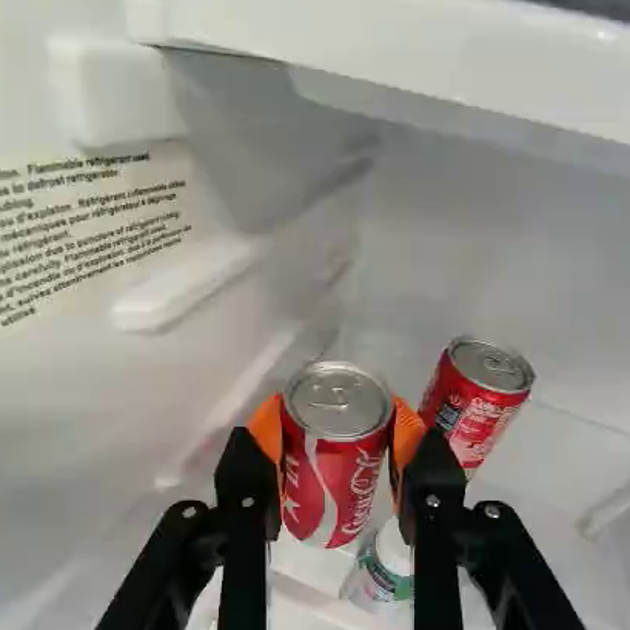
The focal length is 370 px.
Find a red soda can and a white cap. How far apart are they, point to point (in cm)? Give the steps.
Red soda can: pixel (335, 405), depth ~ 17.9 cm
White cap: pixel (393, 552), depth ~ 26.5 cm
Gap across the image ~ 12.5 cm
Depth gap = 26.5 - 17.9 = 8.6 cm
Total distance = sqrt(gap across the image**2 + depth gap**2) = sqrt(12.5**2 + 8.6**2) = 15.2 cm
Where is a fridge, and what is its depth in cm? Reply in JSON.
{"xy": [130, 194], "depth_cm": 9.8}
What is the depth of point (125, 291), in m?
0.108
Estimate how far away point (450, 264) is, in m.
0.347
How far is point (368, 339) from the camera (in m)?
0.413
